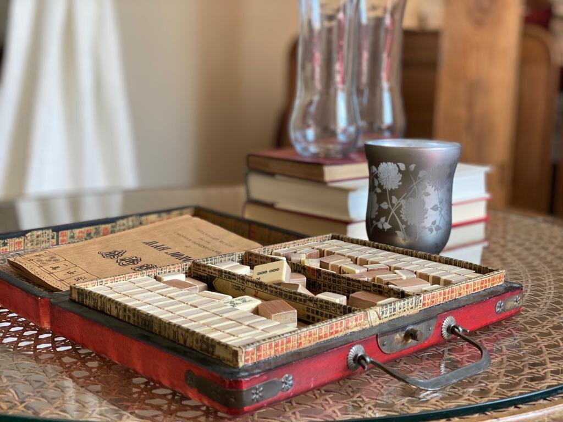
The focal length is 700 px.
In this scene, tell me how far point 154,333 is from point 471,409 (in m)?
0.20

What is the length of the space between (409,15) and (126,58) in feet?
4.64

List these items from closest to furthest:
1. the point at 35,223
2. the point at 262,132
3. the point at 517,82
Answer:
the point at 35,223 → the point at 517,82 → the point at 262,132

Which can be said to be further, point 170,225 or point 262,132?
point 262,132

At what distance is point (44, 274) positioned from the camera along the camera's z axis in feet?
1.95

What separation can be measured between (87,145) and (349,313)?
66.1 inches

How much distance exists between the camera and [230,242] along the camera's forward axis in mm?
709

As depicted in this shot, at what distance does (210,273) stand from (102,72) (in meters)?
1.63

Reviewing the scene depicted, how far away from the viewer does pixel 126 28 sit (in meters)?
2.35

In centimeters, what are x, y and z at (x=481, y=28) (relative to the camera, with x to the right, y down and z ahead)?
(60, -54, 209)

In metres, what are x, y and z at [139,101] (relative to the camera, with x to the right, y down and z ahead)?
(-0.50, -0.38, 2.45)

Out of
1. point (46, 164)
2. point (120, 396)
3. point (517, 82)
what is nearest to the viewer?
point (120, 396)

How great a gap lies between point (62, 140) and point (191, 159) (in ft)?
2.45

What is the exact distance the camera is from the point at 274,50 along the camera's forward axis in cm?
288

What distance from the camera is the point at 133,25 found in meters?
2.36

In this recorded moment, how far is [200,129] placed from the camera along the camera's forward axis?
2707 mm

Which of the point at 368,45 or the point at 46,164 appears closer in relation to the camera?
the point at 368,45

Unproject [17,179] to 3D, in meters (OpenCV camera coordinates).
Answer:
(-0.74, -0.09, 1.96)

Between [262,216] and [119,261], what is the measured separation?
336mm

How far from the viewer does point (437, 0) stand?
3.22 metres

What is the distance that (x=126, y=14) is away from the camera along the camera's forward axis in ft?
7.65

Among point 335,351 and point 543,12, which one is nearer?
point 335,351

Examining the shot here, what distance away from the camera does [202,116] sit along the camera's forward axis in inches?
106
